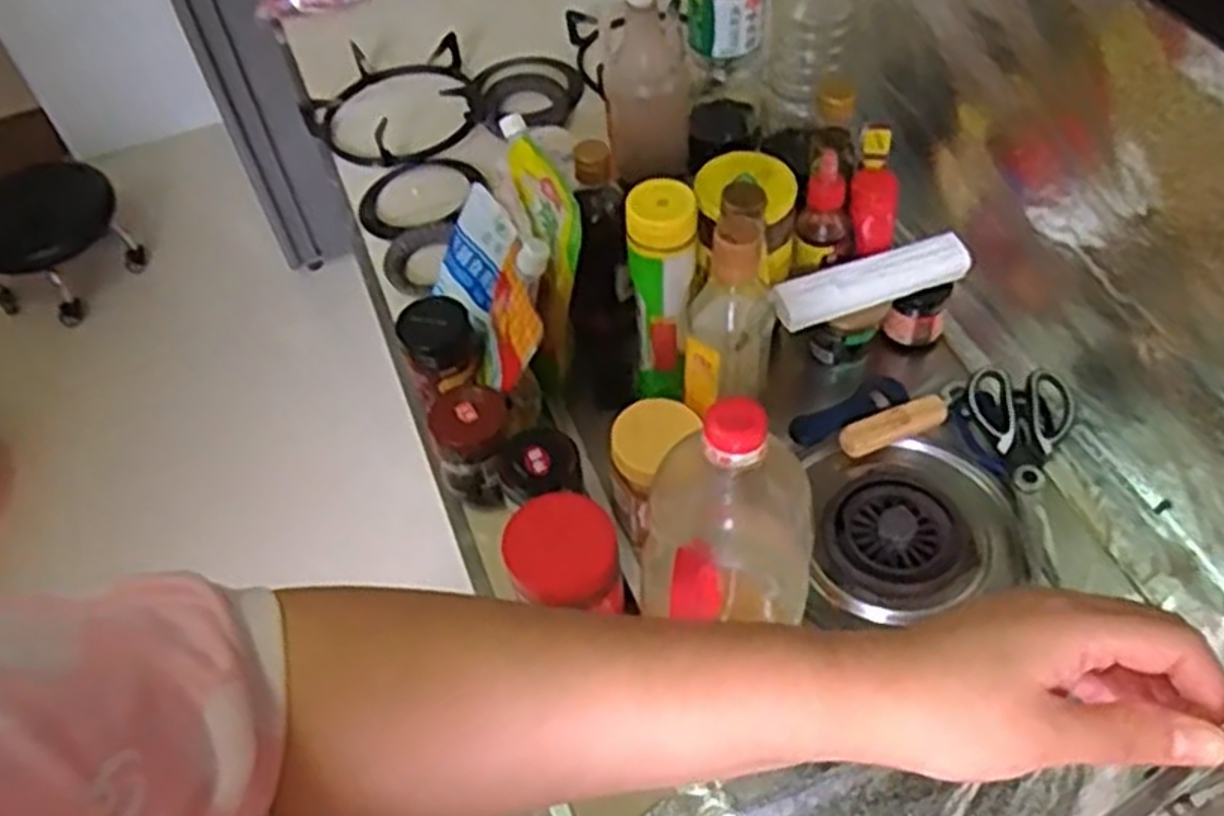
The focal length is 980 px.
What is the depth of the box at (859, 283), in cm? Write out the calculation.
Endpoints: (775, 314), (970, 254)
True span ≈ 17.7 cm
Span in the image = √((970 − 775)² + (314 − 254)²) = 204 px
Depth = focal length × true span ÷ span in the image = 980 × 17.7 ÷ 204 = 85.0 cm
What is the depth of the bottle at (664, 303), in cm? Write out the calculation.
Endpoints: (660, 178), (660, 397)
True span ≈ 17.7 cm
Span in the image = 397 − 178 = 219 px
Depth = focal length × true span ÷ span in the image = 980 × 17.7 ÷ 219 = 79.2 cm
